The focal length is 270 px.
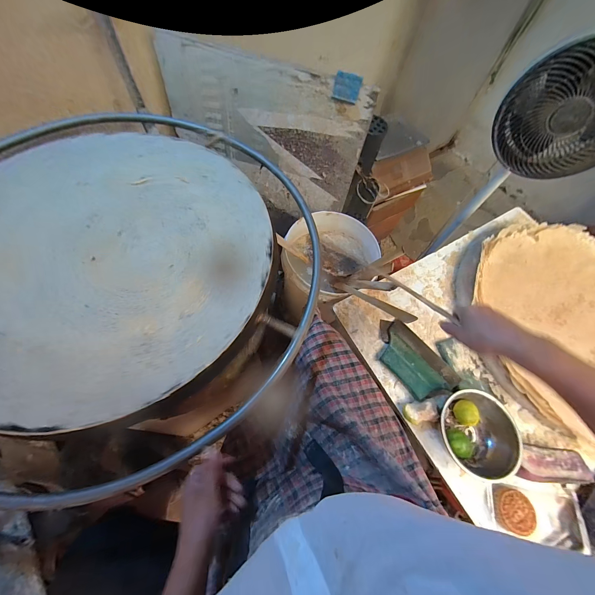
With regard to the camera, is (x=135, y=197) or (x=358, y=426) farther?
(x=135, y=197)

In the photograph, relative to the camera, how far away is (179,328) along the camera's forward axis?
1.462ft

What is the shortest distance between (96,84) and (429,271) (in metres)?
1.057

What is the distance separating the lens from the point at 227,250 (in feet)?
1.706

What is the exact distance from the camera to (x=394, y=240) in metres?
1.630

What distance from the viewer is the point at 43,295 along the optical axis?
0.446 meters

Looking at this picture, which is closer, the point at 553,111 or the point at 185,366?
the point at 185,366

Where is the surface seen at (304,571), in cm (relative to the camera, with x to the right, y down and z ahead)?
(0.6, 22.3, 21.6)

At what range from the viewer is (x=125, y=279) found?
0.473m

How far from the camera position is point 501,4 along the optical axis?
1400 mm

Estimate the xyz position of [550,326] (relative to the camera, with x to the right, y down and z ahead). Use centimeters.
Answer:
(67.0, 7.6, 70.3)

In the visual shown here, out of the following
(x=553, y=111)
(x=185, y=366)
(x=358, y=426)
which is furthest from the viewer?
(x=553, y=111)

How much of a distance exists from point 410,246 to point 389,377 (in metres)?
1.166

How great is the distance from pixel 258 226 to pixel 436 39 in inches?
76.56

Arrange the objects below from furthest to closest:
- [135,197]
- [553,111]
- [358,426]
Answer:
[553,111], [135,197], [358,426]

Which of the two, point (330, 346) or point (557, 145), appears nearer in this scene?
point (330, 346)

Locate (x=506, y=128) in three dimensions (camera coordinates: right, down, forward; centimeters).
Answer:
(54.4, -44.0, 69.1)

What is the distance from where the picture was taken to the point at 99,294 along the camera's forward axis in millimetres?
457

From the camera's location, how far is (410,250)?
1.589 meters

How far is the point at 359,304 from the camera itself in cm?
70.0

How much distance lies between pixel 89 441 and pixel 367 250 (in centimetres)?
130.2

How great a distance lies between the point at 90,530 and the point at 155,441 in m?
0.481

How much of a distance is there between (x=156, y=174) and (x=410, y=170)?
107.9cm
